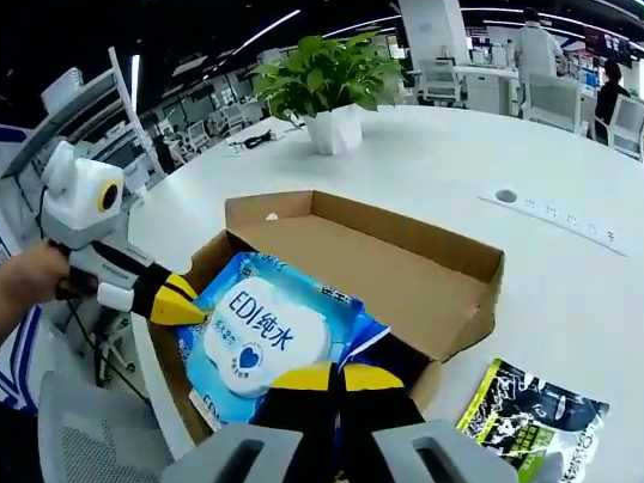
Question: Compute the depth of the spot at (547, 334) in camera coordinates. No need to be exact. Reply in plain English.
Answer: The spot at (547, 334) has a depth from the camera of 17 centimeters.

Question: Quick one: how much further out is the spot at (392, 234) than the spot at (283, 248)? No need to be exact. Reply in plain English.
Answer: Along the optical axis, the spot at (392, 234) is offset behind the spot at (283, 248) by 4 centimeters.

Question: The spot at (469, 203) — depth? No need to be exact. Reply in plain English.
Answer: Judging by eye, the spot at (469, 203) is 36 centimeters from the camera.

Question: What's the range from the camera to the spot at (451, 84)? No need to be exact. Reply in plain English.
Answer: From the lens, the spot at (451, 84) is about 227 centimeters away.

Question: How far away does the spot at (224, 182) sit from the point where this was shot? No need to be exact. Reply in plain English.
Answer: Judging by eye, the spot at (224, 182) is 78 centimeters from the camera.

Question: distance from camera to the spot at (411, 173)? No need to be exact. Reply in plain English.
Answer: From the lens, the spot at (411, 173) is about 47 centimeters away.

